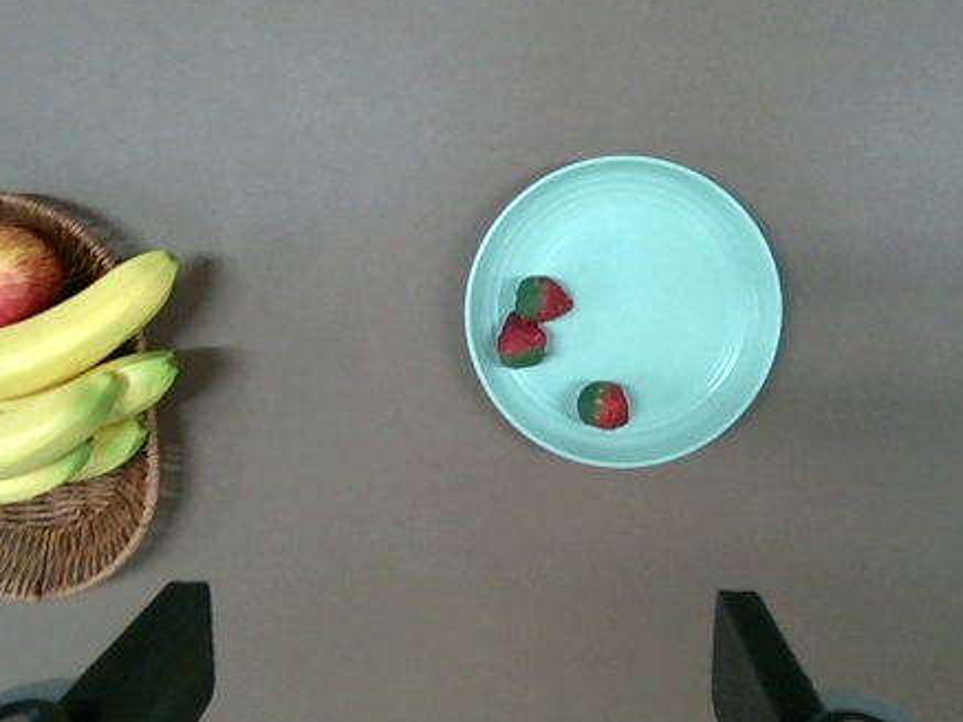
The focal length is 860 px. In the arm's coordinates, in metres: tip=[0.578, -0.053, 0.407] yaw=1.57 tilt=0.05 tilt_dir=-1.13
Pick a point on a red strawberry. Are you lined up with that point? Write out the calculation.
Red strawberry: at (543, 300)
Spot straight below the gripper: (531, 347)
Offset right in the picture ~ 0.008 m
Offset up in the picture ~ 0.030 m
Picture right, in the arm's axes = (cos(yaw), sin(yaw)) = (cos(1.57), sin(1.57)) = (0.001, 1.000)
Picture up, in the arm's axes = (-sin(yaw), cos(yaw)) = (-1.000, 0.001)
Move = offset right * picture right + offset up * picture up = 0.008 * (0.001, 1.000) + 0.030 * (-1.000, 0.001) = (-0.030, 0.008) m
New position = tip + move = (0.578, -0.053) + (-0.030, 0.008) = (0.548, -0.045) m
Distance to move = sqrt((-0.030)**2 + 0.008**2) = 0.031 m
Lined up (within 0.02 m)? 0.031 >= 0.02, so no
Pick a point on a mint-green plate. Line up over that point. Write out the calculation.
Mint-green plate: at (666, 267)
Spot straight below the gripper: (531, 347)
Offset right in the picture ~ 0.088 m
Offset up in the picture ~ 0.048 m
Picture right, in the arm's axes = (cos(yaw), sin(yaw)) = (cos(1.57), sin(1.57)) = (0.001, 1.000)
Picture up, in the arm's axes = (-sin(yaw), cos(yaw)) = (-1.000, 0.001)
Move = offset right * picture right + offset up * picture up = 0.088 * (0.001, 1.000) + 0.048 * (-1.000, 0.001) = (-0.048, 0.088) m
New position = tip + move = (0.578, -0.053) + (-0.048, 0.088) = (0.530, 0.035) m
Distance to move = sqrt((-0.048)**2 + 0.088**2) = 0.100 m
Lined up already (within 0.02 m)? 0.100 >= 0.02, so no
